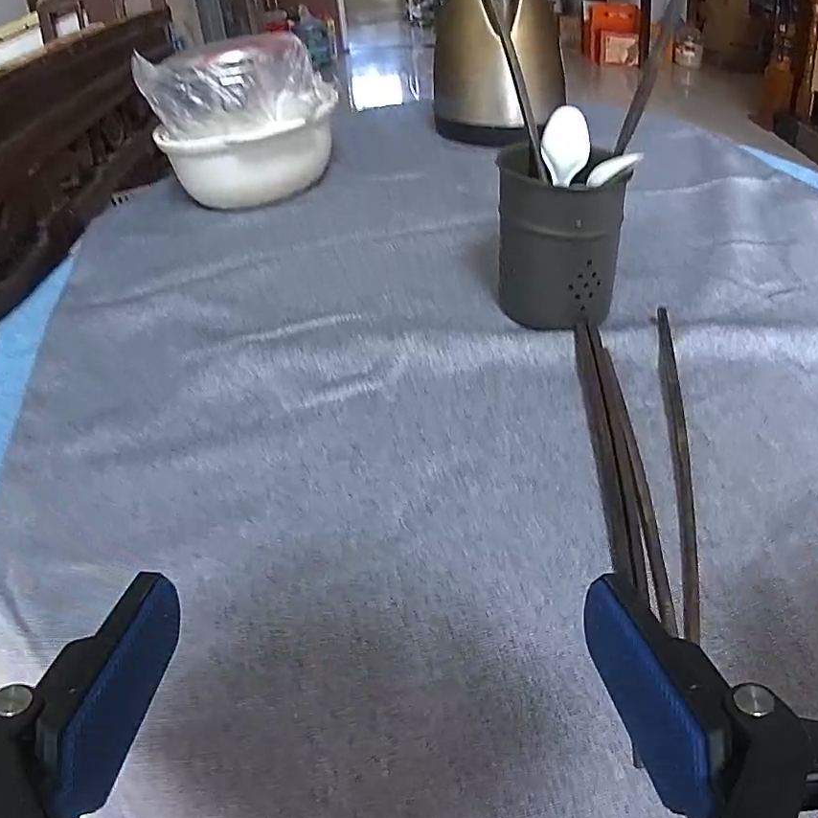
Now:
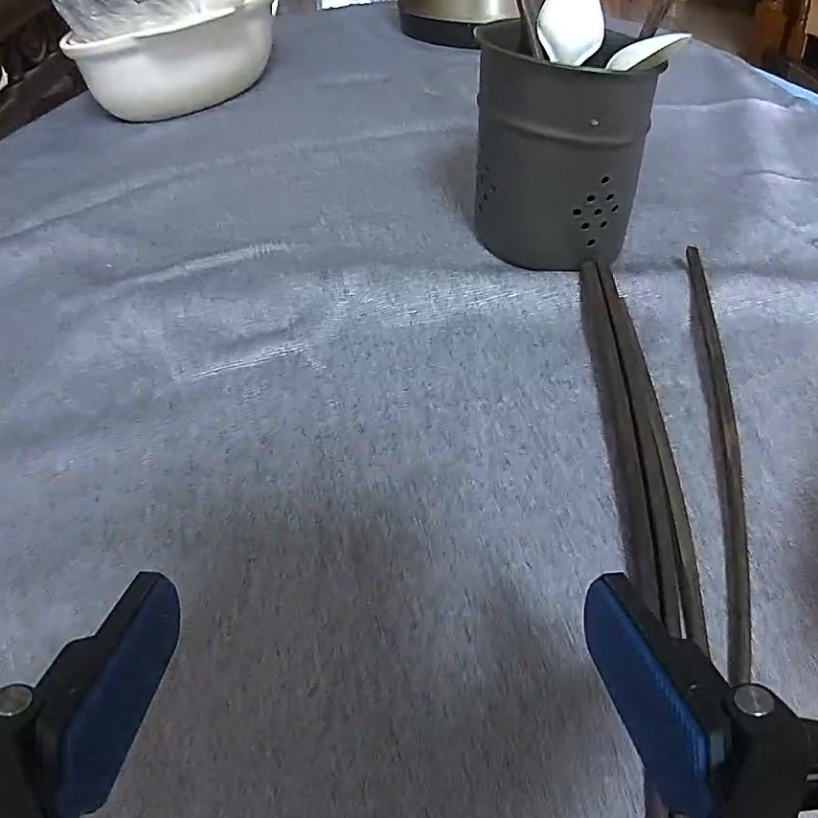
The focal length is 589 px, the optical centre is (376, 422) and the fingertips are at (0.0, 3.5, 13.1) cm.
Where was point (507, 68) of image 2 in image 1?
[517, 186]
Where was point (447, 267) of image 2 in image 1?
[479, 330]
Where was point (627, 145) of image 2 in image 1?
[605, 236]
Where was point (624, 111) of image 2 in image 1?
[601, 213]
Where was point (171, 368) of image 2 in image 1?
[281, 400]
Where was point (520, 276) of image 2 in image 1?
[532, 335]
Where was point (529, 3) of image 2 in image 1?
[535, 127]
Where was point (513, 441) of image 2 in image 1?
[527, 445]
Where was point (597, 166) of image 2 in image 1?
[583, 253]
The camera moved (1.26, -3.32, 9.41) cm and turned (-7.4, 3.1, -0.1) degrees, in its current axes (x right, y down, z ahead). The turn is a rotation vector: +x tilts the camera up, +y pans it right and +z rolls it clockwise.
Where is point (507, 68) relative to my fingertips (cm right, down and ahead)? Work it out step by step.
Same point in image 1: (517, 186)
Lens distortion: too large to triangulate
Estimated depth ≈ 19.0 cm
Right of the camera ≈ 4.9 cm
Down from the camera ≈ -13.4 cm
Offset = (right, down, depth) − fingertips = (4.9, -13.4, 19.0) − (0.0, 3.5, 13.1) = (4.9, -16.9, 5.9) cm
If I closed now, would that point be between the fingertips? no
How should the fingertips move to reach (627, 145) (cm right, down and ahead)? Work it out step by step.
Same point in image 1: (605, 236)
Lens distortion: too large to triangulate
Estimated depth ≈ 20.4 cm
Right of the camera ≈ 10.2 cm
Down from the camera ≈ -11.3 cm
Offset = (right, down, depth) − fingertips = (10.2, -11.3, 20.4) − (0.0, 3.5, 13.1) = (10.2, -14.8, 7.3) cm
If I closed now, would that point be between the fingertips? no
